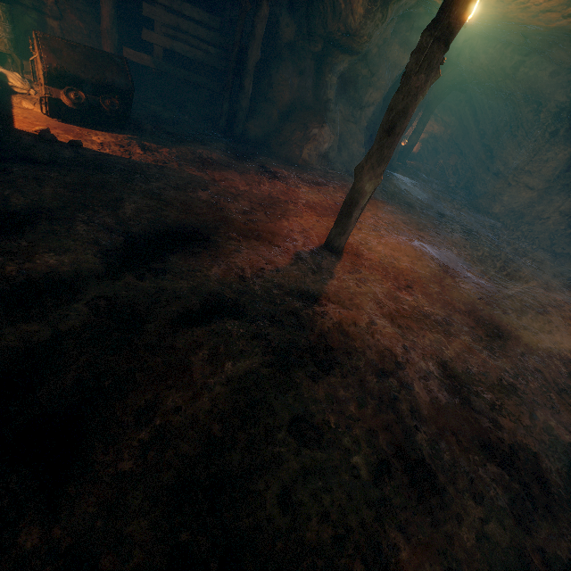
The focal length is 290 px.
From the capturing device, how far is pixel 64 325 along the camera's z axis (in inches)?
95.4

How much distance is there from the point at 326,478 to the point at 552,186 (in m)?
15.2

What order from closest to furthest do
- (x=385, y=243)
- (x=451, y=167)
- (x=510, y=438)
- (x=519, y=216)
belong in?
1. (x=510, y=438)
2. (x=385, y=243)
3. (x=519, y=216)
4. (x=451, y=167)

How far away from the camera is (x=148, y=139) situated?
6.18 meters

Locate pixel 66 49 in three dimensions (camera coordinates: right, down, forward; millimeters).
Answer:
(-4049, -4362, 5277)

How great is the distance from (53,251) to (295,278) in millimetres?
2771

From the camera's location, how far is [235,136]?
8.66m

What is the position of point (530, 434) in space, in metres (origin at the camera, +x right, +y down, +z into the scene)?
(2.73, 1.67, 3.19)

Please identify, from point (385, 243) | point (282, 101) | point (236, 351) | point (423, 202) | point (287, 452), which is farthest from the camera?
point (423, 202)

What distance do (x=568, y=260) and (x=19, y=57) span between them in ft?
60.0

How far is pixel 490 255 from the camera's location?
305 inches

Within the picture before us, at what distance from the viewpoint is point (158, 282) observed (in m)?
3.17

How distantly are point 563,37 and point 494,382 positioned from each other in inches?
411

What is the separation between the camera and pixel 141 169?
200 inches

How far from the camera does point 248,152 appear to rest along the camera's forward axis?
26.6ft

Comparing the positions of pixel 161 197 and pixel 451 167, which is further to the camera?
pixel 451 167

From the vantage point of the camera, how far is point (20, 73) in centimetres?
646

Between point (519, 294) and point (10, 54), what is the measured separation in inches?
494

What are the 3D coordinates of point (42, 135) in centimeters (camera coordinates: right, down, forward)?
(-402, -249, 472)

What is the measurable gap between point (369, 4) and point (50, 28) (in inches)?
321

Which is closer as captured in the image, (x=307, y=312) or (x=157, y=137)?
(x=307, y=312)

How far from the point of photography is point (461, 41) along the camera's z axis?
1047cm

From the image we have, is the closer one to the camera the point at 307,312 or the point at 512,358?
the point at 307,312
